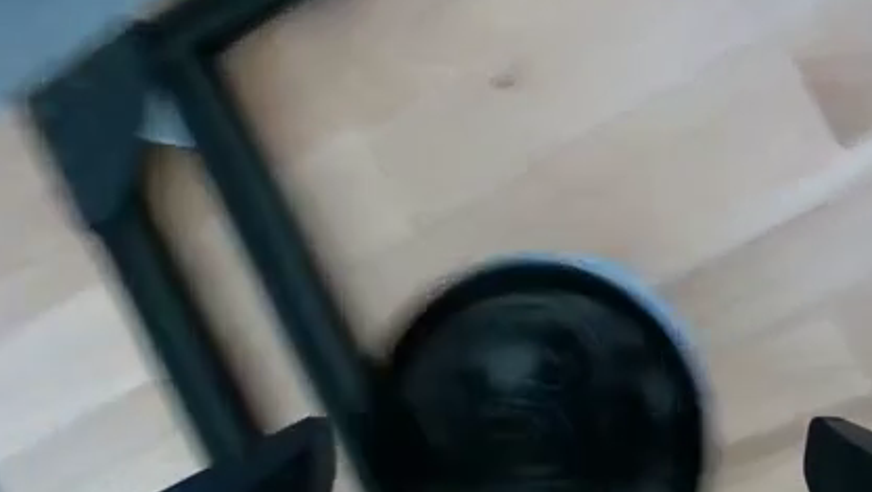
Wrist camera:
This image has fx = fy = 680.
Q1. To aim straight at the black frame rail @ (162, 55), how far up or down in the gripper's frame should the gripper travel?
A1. 65mm up.

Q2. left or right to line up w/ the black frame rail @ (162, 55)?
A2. Left.

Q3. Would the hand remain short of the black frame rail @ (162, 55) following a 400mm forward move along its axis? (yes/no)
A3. No.

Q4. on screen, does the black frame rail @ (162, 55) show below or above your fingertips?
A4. Above.

